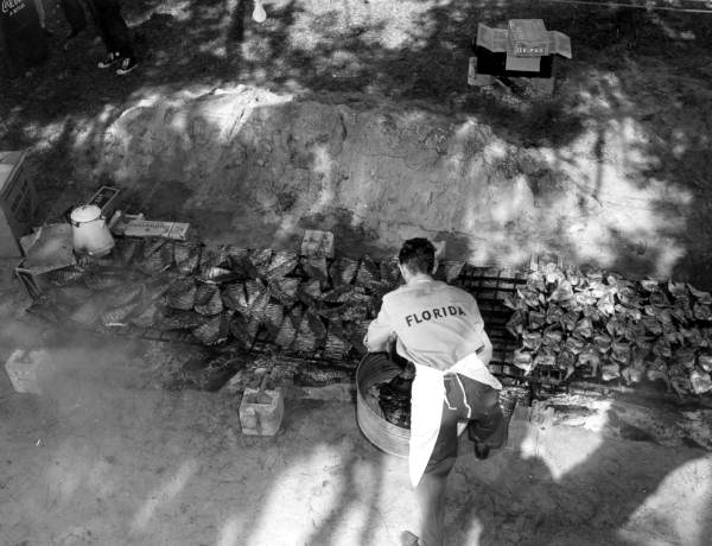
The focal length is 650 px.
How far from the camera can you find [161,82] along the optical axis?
8.89m

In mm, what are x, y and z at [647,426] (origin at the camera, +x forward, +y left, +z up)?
(5105, -2275, -1200)

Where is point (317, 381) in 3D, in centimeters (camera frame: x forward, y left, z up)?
(546, 32, -91)

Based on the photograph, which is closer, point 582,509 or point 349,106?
point 582,509

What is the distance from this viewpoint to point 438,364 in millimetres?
4113

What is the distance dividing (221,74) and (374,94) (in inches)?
88.1

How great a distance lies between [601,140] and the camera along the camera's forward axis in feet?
25.4

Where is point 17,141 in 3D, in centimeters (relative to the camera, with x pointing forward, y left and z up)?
(848, 439, 170)

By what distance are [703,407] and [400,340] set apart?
2.62 m

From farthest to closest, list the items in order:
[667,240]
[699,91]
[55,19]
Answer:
[55,19] → [699,91] → [667,240]

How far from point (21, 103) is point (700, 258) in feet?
28.6

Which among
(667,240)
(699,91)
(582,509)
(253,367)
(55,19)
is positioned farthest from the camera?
(55,19)

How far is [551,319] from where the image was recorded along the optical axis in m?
5.40

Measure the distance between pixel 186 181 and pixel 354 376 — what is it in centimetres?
355

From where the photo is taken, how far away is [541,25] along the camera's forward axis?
8.02 metres

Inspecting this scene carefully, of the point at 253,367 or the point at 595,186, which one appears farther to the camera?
the point at 595,186

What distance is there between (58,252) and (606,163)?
593cm

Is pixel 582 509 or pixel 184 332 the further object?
pixel 184 332

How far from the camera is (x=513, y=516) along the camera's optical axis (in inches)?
184

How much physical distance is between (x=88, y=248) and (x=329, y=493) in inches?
130

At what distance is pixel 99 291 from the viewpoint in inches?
238

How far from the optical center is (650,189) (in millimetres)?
7191

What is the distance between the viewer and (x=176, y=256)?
6195mm
